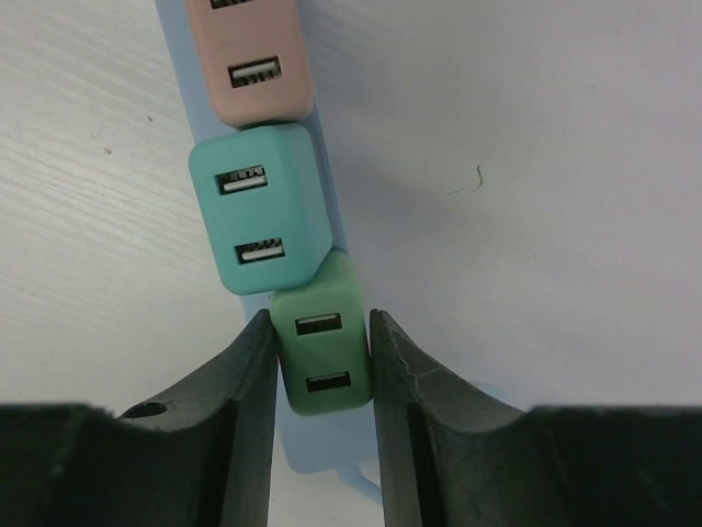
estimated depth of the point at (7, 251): 18.1 centimetres.
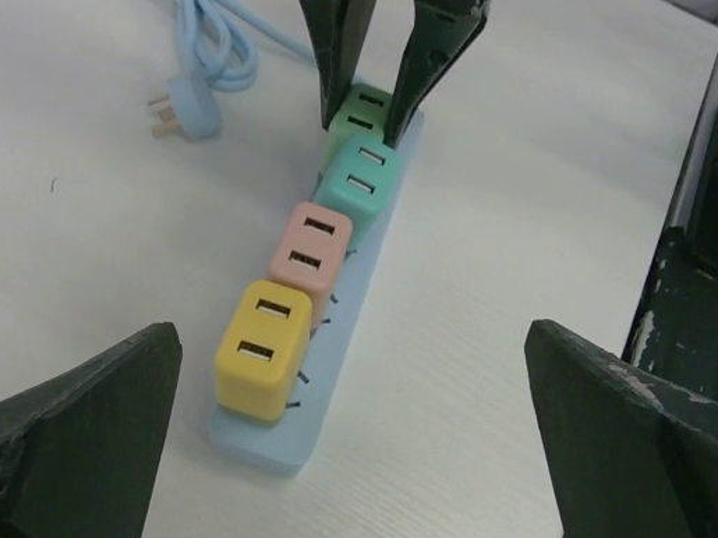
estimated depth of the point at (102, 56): 37.7 centimetres.
